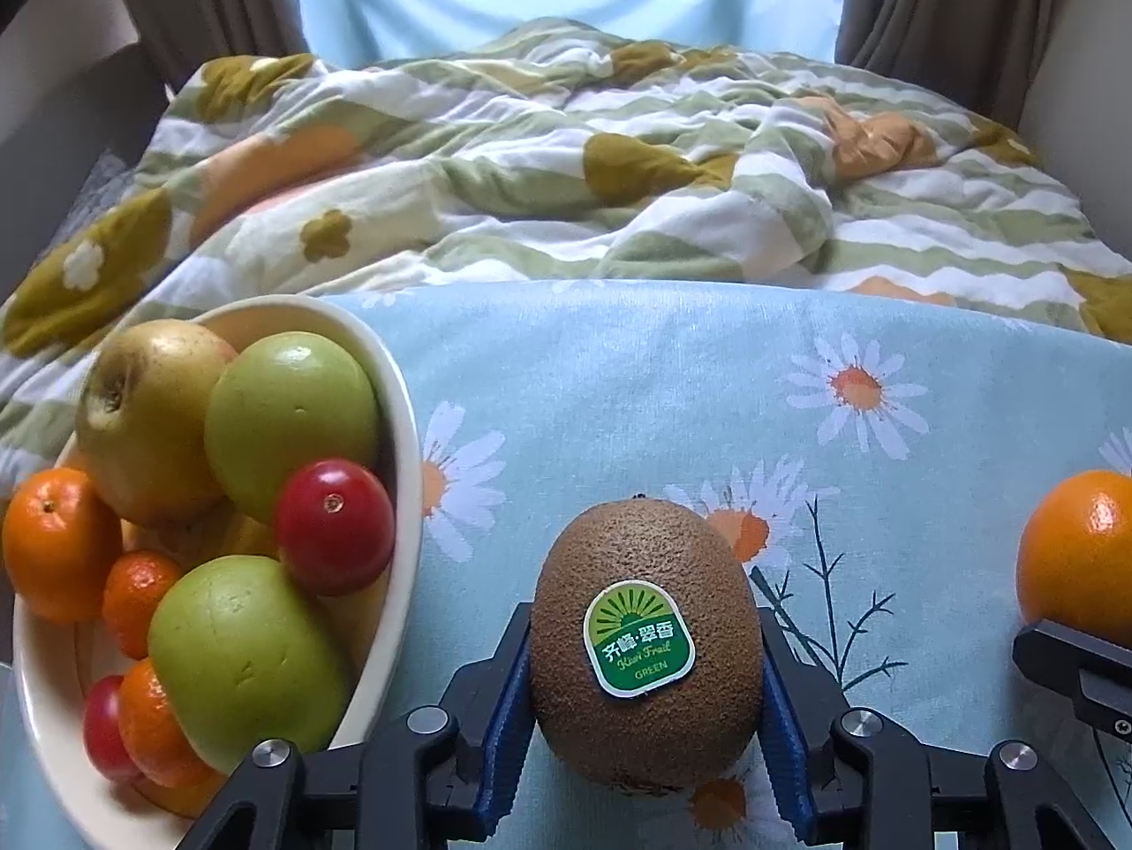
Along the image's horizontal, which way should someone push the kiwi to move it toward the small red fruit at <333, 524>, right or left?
left
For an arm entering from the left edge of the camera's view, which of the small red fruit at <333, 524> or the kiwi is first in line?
the small red fruit
